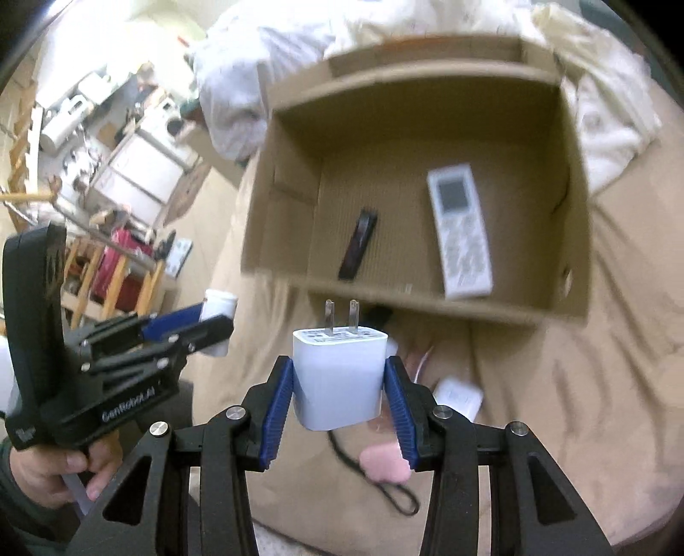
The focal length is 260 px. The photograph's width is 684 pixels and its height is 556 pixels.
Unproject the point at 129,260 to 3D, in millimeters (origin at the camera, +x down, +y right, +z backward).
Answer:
(-217, -1283, -1214)

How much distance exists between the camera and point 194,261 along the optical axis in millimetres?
1377

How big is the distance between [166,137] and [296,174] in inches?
112.63

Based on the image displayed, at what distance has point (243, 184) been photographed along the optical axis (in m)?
0.48

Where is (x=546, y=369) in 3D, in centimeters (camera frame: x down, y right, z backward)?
(6.3, 17.7, -16.8)

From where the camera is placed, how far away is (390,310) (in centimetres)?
25.1

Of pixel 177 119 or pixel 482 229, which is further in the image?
pixel 177 119

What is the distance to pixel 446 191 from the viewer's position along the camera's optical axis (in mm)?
219

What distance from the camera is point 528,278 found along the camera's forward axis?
0.643ft

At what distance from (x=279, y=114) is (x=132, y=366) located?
0.874 feet

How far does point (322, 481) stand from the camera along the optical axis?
0.21 meters

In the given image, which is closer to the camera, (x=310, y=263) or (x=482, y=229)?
(x=482, y=229)

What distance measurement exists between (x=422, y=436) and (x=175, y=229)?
2.22m

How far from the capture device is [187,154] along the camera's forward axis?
2.21m

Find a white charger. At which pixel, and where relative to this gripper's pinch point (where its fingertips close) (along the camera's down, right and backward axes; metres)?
(339, 377), offset (-0.003, -0.001, 0.023)

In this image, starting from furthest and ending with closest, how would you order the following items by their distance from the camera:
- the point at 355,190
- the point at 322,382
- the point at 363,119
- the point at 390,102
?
the point at 355,190 > the point at 363,119 > the point at 390,102 > the point at 322,382

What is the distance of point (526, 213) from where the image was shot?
0.20 m

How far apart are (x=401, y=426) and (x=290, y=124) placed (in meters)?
0.30
